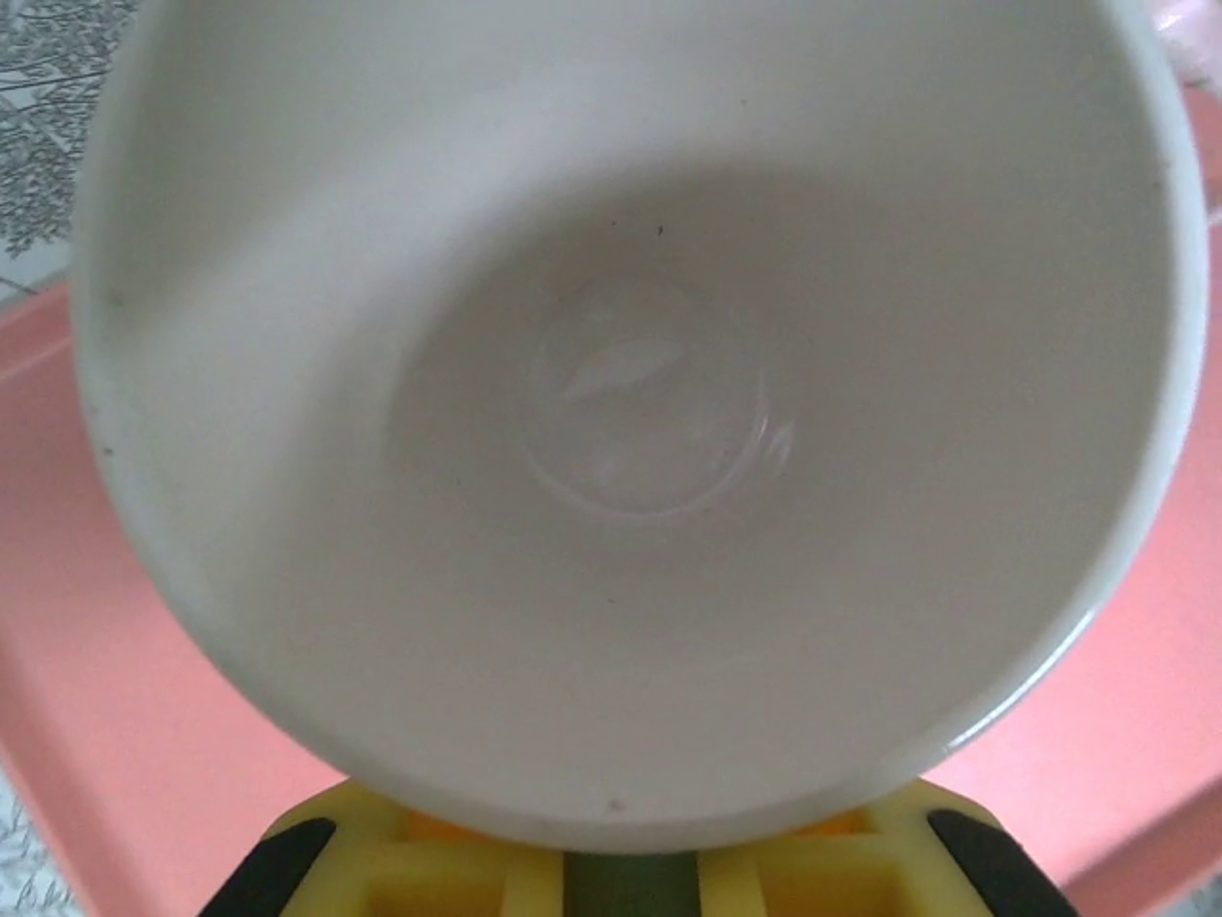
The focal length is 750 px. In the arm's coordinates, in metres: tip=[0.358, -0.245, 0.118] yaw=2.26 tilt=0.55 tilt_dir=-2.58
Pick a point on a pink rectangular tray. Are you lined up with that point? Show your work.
Pink rectangular tray: at (149, 774)
Where the gripper would land: (631, 731)
Gap right in the picture: about -0.110 m
Gap up in the picture: about -0.033 m
Picture right, in the arm's axes = (cos(yaw), sin(yaw)) = (cos(2.26), sin(2.26)) = (-0.636, 0.772)
Picture up, in the arm's axes = (-sin(yaw), cos(yaw)) = (-0.772, -0.636)
Move = gap right * picture right + gap up * picture up = -0.110 * (-0.636, 0.772) + (-0.033) * (-0.772, -0.636) = (0.095, -0.064) m
Target = tip + move = (0.358, -0.245) + (0.095, -0.064) = (0.453, -0.309) m
Distance to move = sqrt(0.095^2 + (-0.064)^2) = 0.115 m
Lined up (within 0.02 m)? 0.115 >= 0.02, so no
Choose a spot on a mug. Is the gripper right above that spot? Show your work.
Mug: at (634, 411)
Where the gripper would land: (631, 731)
Gap right in the picture: about 0.005 m
Gap up in the picture: about 0.047 m
Picture right, in the arm's axes = (cos(yaw), sin(yaw)) = (cos(2.26), sin(2.26)) = (-0.636, 0.772)
Picture up, in the arm's axes = (-sin(yaw), cos(yaw)) = (-0.772, -0.636)
Move = gap right * picture right + gap up * picture up = 0.005 * (-0.636, 0.772) + 0.047 * (-0.772, -0.636) = (-0.039, -0.026) m
Target = tip + move = (0.358, -0.245) + (-0.039, -0.026) = (0.319, -0.271) m
Distance to move = sqrt((-0.039)^2 + (-0.026)^2) = 0.047 m
Lined up (within 0.02 m)? 0.047 >= 0.02, so no
